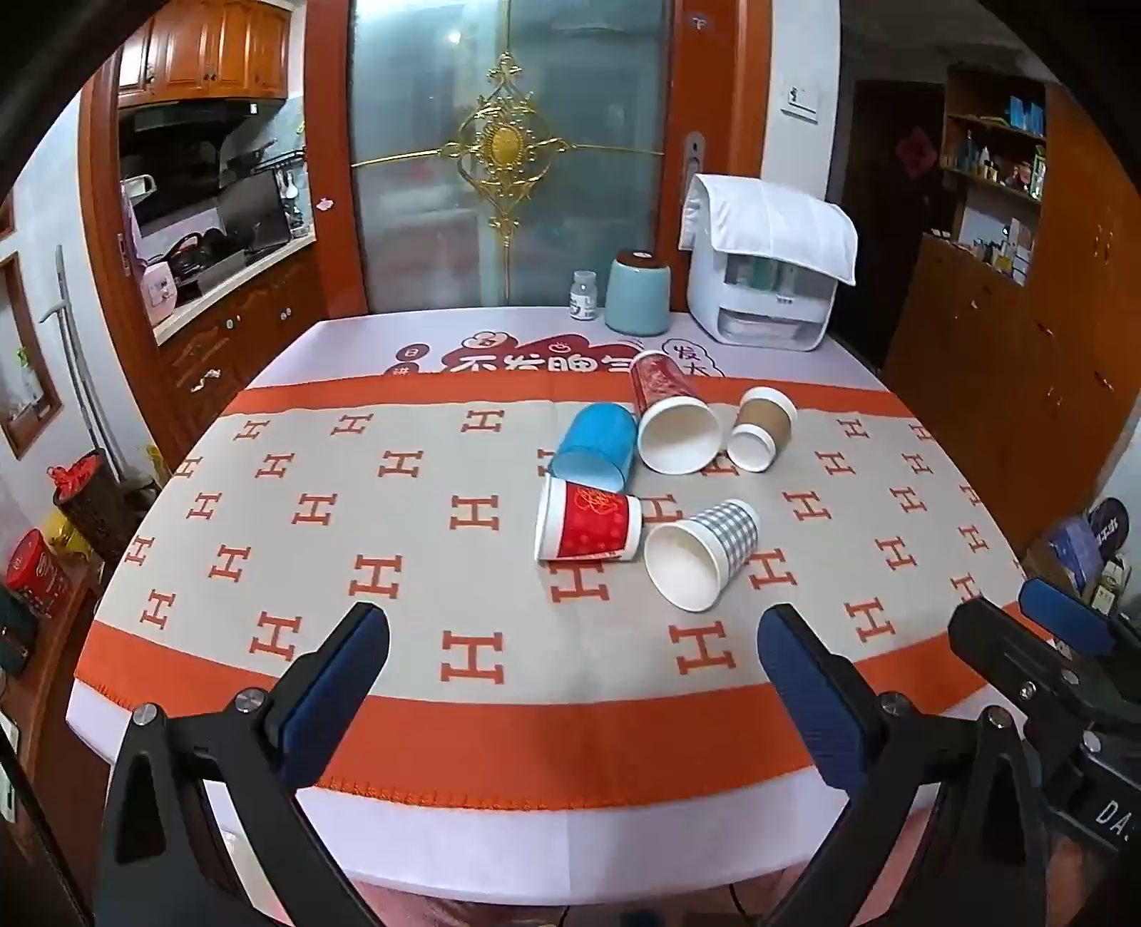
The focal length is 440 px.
From this photo, how wide is the short red cup near (584, 523)?
0.056 m.
Who's closer to the camera, the blue cup near (596, 452) or the short red cup near (584, 523)?
The short red cup.
How long is the short red cup near (584, 523) please?
0.081 m.
I need the actual distance from the teal canister near (640, 278) to the short red cup near (584, 523), not the on-screen one.
0.493 m.
Guess how far the teal canister is from the lens.
0.649 m.
